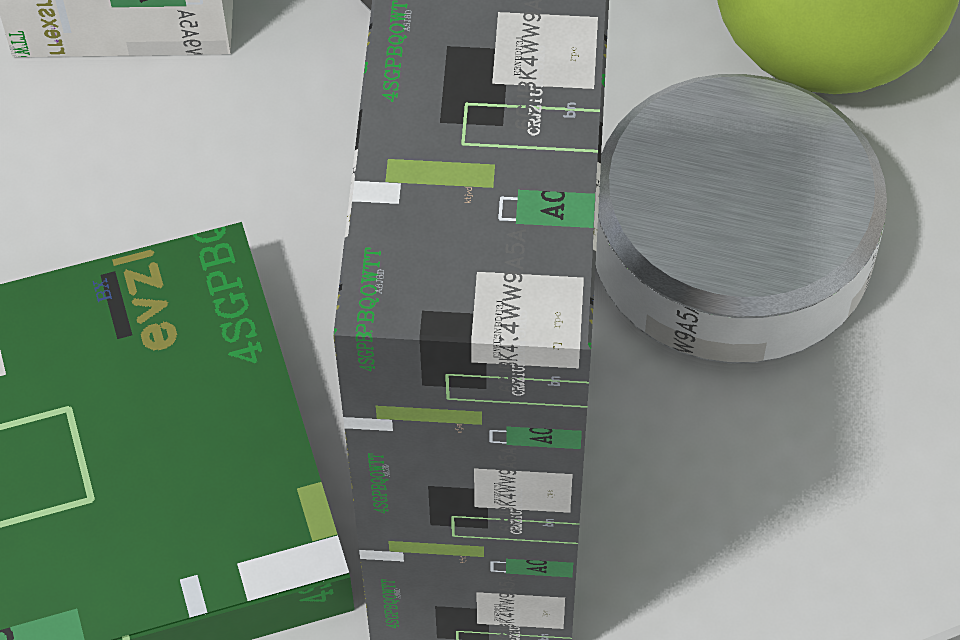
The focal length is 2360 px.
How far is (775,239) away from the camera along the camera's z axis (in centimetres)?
67.3

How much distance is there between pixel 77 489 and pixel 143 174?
0.122m

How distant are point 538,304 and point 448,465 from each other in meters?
0.063

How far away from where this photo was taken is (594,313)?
0.702 m

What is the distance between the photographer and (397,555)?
0.598 metres

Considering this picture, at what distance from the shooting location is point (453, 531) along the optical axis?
584 mm

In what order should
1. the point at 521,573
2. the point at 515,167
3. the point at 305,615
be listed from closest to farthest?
the point at 515,167 → the point at 521,573 → the point at 305,615

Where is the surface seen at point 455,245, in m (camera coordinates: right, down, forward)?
(-0.005, -0.016, 0.514)

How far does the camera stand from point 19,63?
751 millimetres

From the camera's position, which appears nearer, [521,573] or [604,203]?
[521,573]

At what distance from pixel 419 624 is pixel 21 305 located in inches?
5.92

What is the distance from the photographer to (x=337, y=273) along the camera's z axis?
710mm

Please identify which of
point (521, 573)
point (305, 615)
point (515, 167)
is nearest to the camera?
point (515, 167)

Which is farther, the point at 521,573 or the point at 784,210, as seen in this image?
the point at 784,210

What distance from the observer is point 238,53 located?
752 millimetres

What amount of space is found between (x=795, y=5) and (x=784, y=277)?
8.5 centimetres

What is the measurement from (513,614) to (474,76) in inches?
6.31

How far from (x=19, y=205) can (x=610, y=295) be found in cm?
18.4

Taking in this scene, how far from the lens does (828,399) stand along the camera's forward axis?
686 millimetres

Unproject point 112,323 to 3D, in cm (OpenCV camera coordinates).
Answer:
(-10.5, 0.1, 67.4)

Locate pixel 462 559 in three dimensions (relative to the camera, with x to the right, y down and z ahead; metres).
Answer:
(-0.004, 0.061, 0.597)

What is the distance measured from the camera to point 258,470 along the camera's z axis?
650mm

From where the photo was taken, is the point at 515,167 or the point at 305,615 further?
the point at 305,615
